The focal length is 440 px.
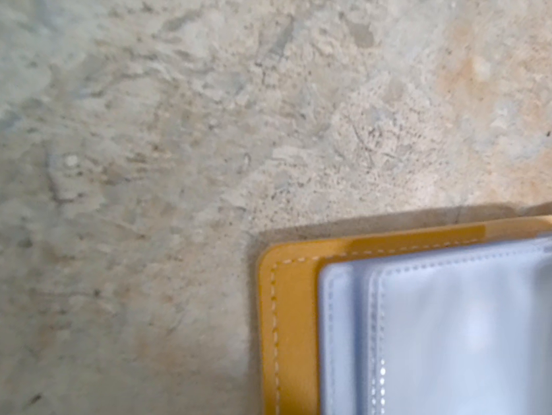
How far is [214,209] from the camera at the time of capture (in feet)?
0.272

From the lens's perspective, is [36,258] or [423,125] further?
[423,125]

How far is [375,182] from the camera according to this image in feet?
0.305

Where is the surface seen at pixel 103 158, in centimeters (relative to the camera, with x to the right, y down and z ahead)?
(-2.7, -0.7, 7.7)

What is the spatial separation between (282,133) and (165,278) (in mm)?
33

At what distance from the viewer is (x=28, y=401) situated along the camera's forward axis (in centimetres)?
7.6

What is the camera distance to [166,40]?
0.079m

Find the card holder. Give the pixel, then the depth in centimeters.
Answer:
[295, 340], 8.8 centimeters

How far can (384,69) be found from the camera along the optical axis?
0.302 feet

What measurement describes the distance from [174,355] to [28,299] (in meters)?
0.024

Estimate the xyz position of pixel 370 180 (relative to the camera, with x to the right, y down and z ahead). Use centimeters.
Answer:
(2.0, -0.5, 9.3)

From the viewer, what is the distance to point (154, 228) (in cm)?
8.0

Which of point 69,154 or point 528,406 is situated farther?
point 528,406

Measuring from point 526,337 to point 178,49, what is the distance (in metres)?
0.097

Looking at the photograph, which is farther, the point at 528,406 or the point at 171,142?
the point at 528,406

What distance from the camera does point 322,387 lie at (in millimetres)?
89

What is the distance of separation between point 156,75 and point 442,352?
0.258 feet

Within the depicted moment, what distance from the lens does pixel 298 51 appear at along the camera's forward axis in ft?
0.282
